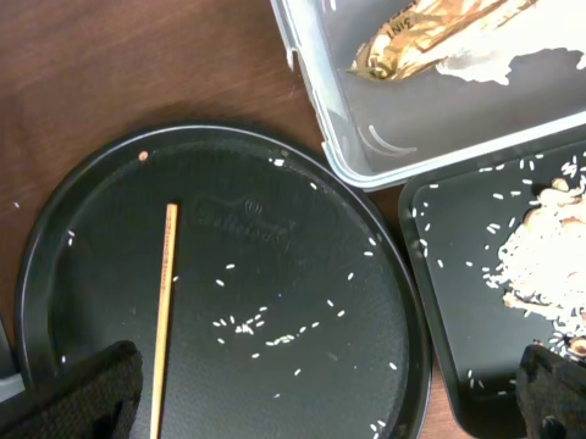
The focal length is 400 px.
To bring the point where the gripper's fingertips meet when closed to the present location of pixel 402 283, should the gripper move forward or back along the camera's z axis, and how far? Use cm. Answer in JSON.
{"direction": "forward", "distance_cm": 19.5}

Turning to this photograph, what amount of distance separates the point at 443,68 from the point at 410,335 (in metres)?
0.193

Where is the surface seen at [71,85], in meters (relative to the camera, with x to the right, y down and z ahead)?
(-0.195, -0.119, 0.367)

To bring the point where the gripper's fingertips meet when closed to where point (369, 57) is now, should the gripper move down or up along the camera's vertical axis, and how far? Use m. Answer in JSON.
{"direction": "up", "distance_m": 0.143}

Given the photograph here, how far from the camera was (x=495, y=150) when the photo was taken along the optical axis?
262 millimetres

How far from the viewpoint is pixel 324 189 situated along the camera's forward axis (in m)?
0.302

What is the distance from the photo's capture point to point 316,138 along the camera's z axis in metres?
0.306

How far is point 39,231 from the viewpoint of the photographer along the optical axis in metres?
0.362

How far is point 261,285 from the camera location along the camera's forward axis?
324 mm

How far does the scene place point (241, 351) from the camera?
1.096 ft

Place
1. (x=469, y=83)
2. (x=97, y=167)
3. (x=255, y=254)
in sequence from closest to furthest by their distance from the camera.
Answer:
(x=469, y=83), (x=255, y=254), (x=97, y=167)

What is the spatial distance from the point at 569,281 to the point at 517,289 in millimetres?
35

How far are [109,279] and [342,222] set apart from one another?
0.217m

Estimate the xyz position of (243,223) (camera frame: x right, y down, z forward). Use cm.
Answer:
(-3.9, 0.3, 32.4)

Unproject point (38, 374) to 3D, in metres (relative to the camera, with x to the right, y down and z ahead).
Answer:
(-0.233, 0.143, 0.383)

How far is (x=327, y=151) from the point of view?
281 millimetres

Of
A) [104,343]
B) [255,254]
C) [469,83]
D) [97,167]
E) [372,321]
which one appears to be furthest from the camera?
[104,343]

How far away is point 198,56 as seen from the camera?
0.330 meters

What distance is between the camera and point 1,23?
1.255ft

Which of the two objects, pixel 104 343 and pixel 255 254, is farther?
pixel 104 343

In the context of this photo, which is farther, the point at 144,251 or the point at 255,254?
the point at 144,251

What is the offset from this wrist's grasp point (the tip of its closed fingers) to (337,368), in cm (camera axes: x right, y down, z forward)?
(2.7, 8.3, 21.6)

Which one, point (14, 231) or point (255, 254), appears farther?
point (14, 231)

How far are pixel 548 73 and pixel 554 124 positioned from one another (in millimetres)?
37

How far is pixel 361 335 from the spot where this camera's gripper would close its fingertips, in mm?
220

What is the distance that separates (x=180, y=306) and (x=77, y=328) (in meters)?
0.109

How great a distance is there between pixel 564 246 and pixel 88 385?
28.9 cm
